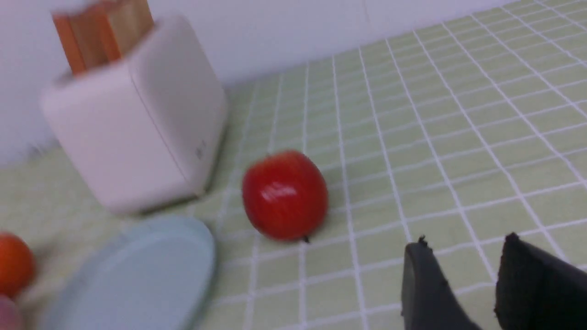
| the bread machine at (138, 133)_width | 0.170m |
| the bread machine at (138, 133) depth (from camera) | 0.436m |
